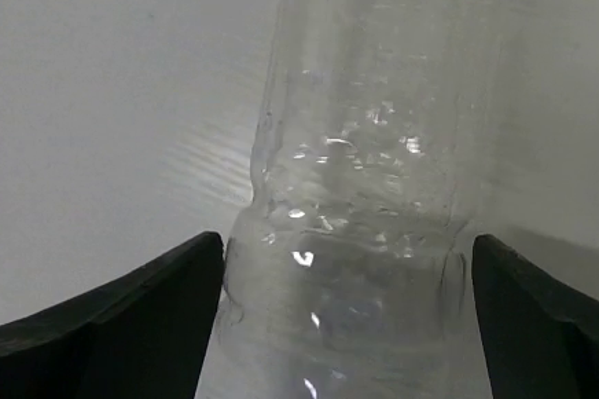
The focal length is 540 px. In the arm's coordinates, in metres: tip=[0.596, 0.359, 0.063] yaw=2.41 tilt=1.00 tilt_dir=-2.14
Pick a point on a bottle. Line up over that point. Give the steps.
Bottle: at (324, 362)
Going straight down, the gripper lands at: (368, 244)
Gap right in the image ~ -0.017 m
Gap up in the image ~ -0.039 m
Image right, in the arm's axes = (cos(yaw), sin(yaw)) = (cos(2.41), sin(2.41)) = (-0.744, 0.668)
Image up, in the arm's axes = (-sin(yaw), cos(yaw)) = (-0.668, -0.744)
Move = gap right * image right + gap up * image up = -0.017 * (-0.744, 0.668) + (-0.039) * (-0.668, -0.744) = (0.039, 0.018) m
Target = tip + move = (0.596, 0.359) + (0.039, 0.018) = (0.635, 0.377) m
Length of the move = sqrt(0.039**2 + 0.018**2) = 0.043 m
Already lined up (within 0.02 m)? 0.043 >= 0.02, so no
